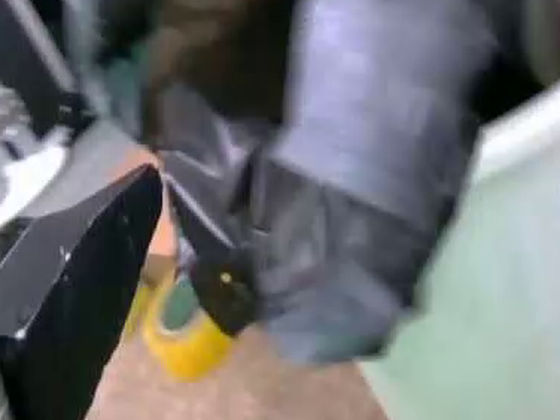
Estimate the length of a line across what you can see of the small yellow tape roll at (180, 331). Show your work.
Actual size ≈ 10.8 cm
Edges: (153, 295), (209, 371)
Size in pixels = sqrt((209 - 153)^2 + (371 - 295)^2) = 94 px
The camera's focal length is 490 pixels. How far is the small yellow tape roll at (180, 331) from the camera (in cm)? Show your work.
Depth = focal length * actual size / size in pixels = 490 * 10.8 / 94 = 56.3 cm
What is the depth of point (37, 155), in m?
1.194
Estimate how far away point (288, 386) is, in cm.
50.4
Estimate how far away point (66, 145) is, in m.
1.242
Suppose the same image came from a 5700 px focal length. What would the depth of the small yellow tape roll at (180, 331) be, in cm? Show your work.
Depth = focal length * actual size / size in pixels = 5700 * 10.8 / 94 = 654.9 cm
